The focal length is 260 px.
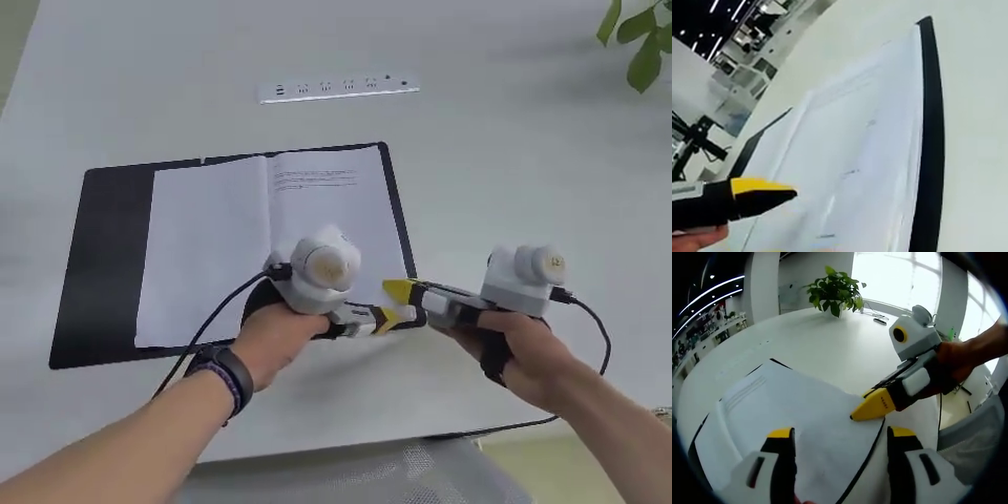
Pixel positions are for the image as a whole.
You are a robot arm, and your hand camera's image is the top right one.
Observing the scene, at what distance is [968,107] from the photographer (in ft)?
0.509

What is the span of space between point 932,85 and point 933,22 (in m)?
0.108

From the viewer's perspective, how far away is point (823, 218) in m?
0.181

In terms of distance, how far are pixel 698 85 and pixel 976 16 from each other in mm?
4746

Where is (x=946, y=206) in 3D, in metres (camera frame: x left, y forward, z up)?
(-0.059, 0.125, -0.041)

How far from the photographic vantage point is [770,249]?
0.663ft

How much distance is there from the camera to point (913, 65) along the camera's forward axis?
9.00 inches

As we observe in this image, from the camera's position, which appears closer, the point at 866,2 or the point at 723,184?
the point at 723,184

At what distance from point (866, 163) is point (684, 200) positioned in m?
0.137

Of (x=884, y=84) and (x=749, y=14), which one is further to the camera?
(x=749, y=14)

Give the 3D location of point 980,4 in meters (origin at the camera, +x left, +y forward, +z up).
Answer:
(-0.145, 0.207, 0.120)

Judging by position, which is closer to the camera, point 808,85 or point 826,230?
point 826,230

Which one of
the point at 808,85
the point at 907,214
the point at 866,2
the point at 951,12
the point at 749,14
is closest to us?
the point at 907,214

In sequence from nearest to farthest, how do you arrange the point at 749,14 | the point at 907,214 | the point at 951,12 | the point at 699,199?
1. the point at 907,214
2. the point at 699,199
3. the point at 951,12
4. the point at 749,14

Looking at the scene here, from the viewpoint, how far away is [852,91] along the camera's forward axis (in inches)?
11.39

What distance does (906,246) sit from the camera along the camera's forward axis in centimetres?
11.8

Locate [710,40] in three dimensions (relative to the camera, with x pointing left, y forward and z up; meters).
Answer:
(2.861, 5.079, 2.015)

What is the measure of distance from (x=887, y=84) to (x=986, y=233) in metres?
0.171

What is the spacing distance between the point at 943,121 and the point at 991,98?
1.49 inches

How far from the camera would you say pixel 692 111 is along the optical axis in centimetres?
401.7

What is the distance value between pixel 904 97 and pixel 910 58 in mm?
56

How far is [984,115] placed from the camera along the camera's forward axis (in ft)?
0.462

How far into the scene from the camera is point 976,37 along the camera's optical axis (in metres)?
0.187
